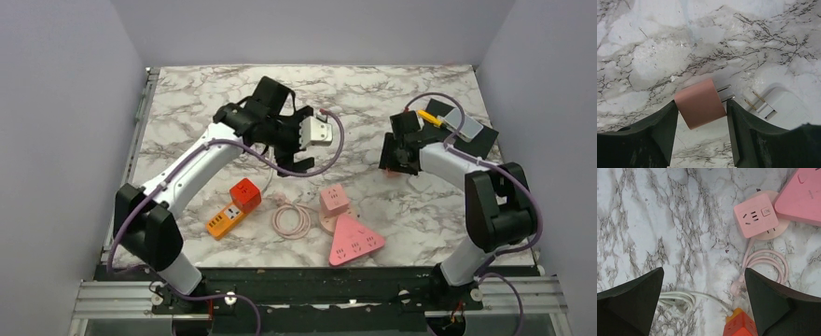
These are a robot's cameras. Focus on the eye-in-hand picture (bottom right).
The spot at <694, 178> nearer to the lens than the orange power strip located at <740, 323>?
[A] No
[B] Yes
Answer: A
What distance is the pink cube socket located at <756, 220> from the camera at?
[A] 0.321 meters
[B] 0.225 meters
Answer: B
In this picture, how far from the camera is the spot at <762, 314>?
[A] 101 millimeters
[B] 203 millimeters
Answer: A
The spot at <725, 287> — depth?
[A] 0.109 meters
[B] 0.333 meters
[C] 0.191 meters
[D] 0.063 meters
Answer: B
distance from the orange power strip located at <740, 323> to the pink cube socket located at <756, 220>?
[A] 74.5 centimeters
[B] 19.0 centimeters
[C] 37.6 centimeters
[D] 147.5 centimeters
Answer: B
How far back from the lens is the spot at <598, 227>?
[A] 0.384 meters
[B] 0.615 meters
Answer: A
